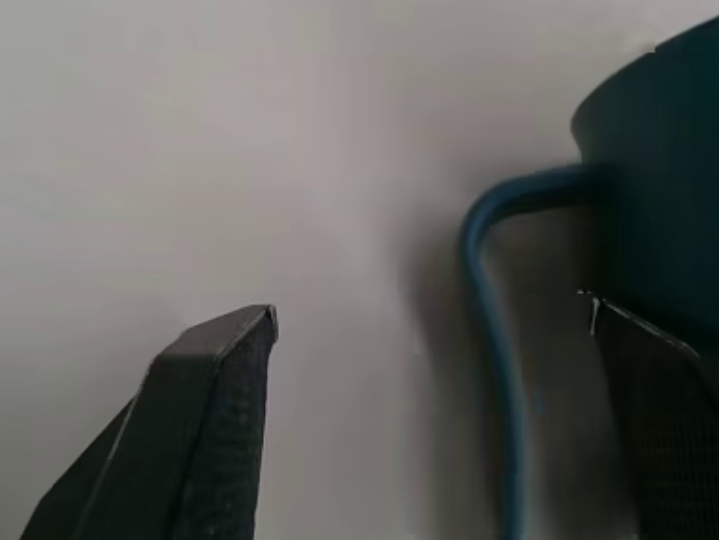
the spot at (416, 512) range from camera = 112 millimeters
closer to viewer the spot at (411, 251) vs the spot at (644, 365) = the spot at (644, 365)
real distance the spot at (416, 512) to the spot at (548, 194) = 53 millimeters
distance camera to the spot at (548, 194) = 115 millimeters
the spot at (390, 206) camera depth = 129 millimeters
